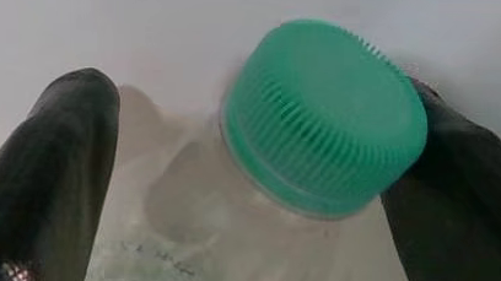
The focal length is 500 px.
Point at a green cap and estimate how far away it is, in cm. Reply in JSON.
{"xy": [323, 119], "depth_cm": 7.0}
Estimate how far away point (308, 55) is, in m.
0.077
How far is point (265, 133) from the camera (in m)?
0.073
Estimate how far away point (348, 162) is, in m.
0.070
